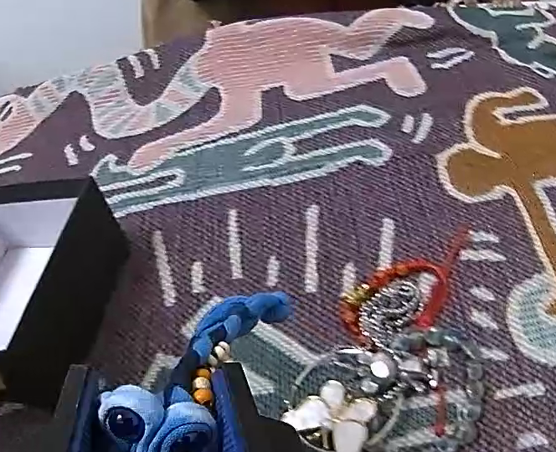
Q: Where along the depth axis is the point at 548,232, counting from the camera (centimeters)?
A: 26.7
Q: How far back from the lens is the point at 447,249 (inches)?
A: 10.7
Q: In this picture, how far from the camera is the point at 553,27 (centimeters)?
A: 39.7
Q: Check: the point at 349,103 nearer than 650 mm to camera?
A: Yes.
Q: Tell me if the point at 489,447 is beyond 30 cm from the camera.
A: No.
